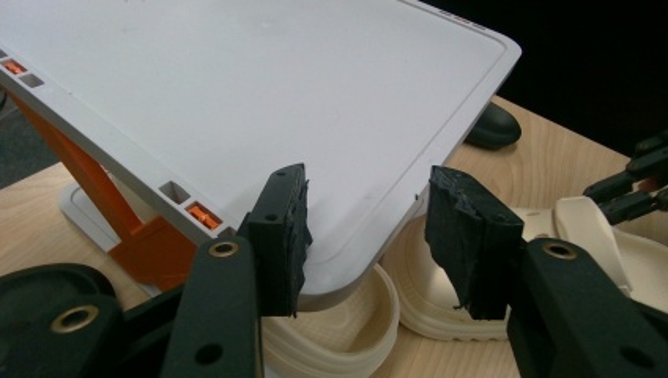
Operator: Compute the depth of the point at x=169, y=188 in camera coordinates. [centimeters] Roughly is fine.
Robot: around 11cm
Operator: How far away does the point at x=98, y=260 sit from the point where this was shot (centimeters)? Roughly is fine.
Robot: around 26cm
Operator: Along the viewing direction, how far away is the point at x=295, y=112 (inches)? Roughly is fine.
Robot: around 6in
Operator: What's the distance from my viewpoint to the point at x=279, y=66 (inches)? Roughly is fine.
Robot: around 7in
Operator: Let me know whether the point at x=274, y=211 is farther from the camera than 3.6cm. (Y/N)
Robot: Y
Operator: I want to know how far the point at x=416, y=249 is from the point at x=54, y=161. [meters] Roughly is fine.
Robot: around 1.28m
